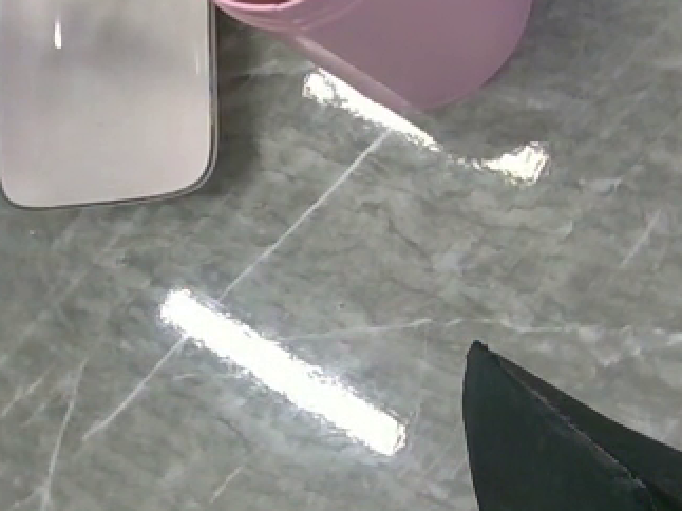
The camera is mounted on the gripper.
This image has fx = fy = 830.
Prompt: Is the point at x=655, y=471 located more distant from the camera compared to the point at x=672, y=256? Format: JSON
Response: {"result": false}

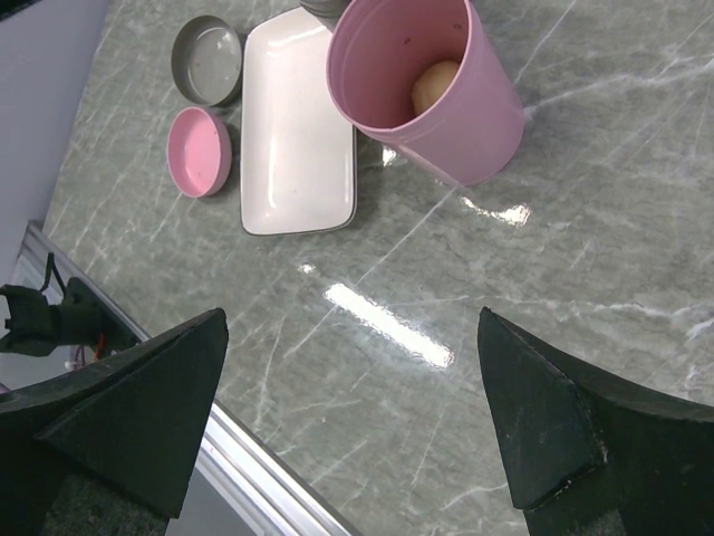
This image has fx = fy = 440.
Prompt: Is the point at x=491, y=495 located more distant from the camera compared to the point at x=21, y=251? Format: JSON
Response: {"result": false}

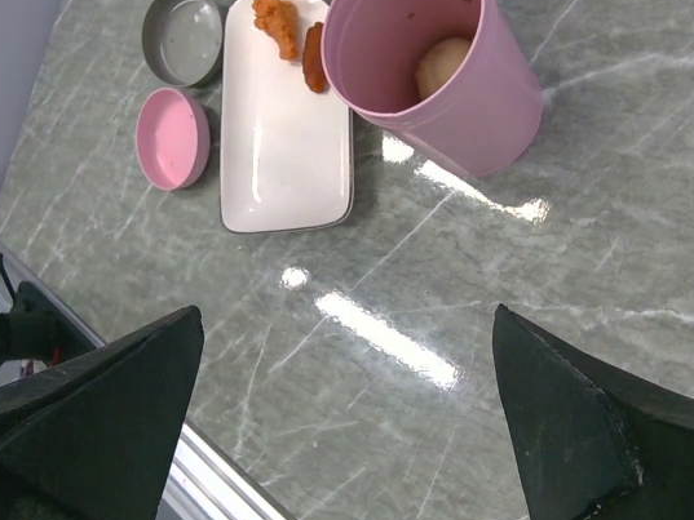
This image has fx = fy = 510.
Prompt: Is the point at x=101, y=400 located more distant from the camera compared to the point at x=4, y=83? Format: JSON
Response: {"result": false}

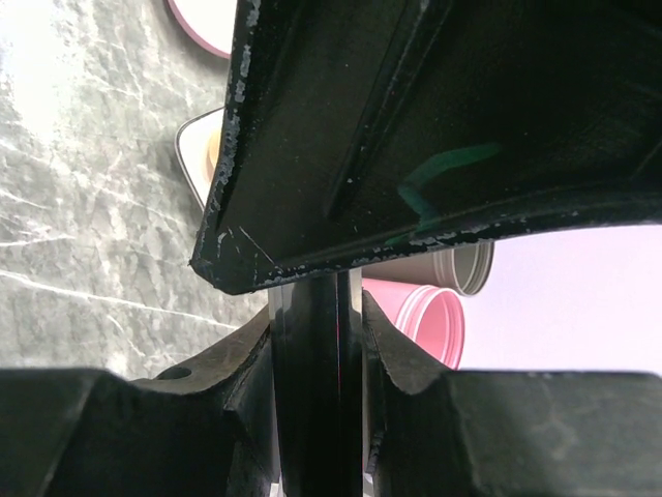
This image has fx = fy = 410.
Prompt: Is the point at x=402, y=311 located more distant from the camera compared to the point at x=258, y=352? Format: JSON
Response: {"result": true}

